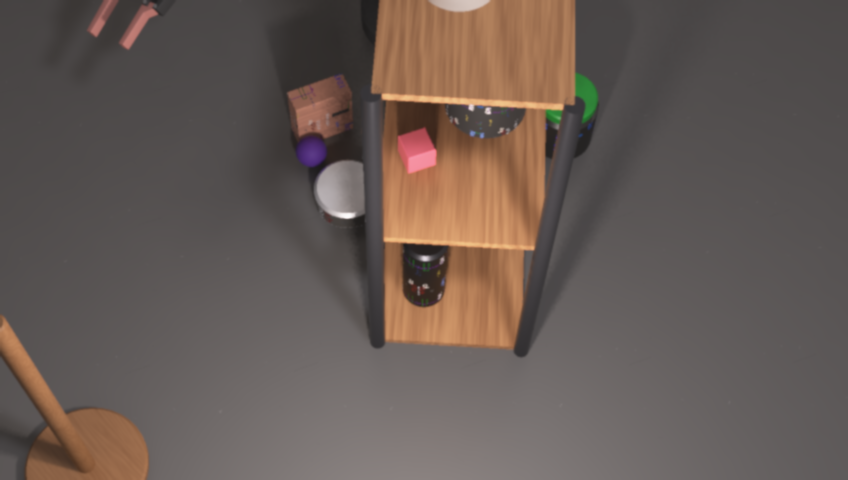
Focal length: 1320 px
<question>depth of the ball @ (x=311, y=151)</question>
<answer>1.69 m.</answer>
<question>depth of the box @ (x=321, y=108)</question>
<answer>1.68 m.</answer>
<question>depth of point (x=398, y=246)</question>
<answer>1.66 m.</answer>
